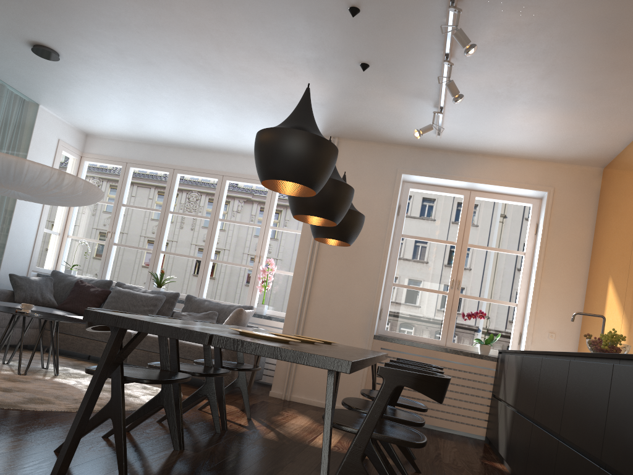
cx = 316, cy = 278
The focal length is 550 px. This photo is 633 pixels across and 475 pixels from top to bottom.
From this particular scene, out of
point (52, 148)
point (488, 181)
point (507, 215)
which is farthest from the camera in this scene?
point (507, 215)

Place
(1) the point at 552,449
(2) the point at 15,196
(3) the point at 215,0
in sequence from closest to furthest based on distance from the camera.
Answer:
(1) the point at 552,449, (3) the point at 215,0, (2) the point at 15,196

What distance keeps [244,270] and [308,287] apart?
5774 centimetres

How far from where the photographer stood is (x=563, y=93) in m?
4.01

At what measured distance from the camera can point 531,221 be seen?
5580 mm

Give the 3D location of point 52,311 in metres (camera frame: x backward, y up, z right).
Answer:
(-5.80, -0.35, -2.80)

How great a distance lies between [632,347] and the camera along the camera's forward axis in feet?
12.6

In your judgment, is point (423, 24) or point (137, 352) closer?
point (423, 24)

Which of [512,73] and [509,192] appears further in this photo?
[509,192]

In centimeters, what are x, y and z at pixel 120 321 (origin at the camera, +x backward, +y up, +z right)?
(-214, -17, -77)

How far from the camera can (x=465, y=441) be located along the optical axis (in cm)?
501

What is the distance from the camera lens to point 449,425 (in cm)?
525

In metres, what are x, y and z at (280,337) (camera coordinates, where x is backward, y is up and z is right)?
(-2.78, -0.30, -0.18)

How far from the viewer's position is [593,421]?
2273mm

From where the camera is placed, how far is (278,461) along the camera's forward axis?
308 cm

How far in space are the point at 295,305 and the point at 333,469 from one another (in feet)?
8.89

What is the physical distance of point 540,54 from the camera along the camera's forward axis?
140 inches

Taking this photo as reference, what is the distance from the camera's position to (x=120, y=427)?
2385mm

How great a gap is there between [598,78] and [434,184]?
2180 millimetres

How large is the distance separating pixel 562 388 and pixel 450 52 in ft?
7.49

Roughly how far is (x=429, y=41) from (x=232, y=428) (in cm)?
292

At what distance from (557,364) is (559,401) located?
239 millimetres

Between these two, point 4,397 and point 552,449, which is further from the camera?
point 4,397
